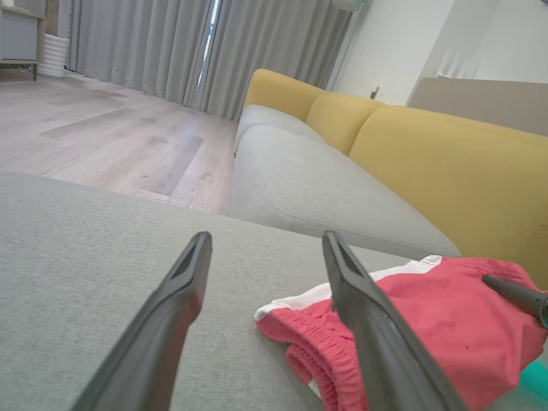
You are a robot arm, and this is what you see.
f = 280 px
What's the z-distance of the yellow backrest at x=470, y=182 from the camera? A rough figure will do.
About 82 centimetres
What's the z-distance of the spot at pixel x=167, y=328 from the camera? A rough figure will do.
About 7 centimetres
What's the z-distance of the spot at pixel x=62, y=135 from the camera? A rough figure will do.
About 138 centimetres
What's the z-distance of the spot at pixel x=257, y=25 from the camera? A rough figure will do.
About 314 centimetres
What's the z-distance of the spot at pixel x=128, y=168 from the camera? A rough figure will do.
About 130 centimetres
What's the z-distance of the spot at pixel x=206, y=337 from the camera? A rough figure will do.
About 19 centimetres
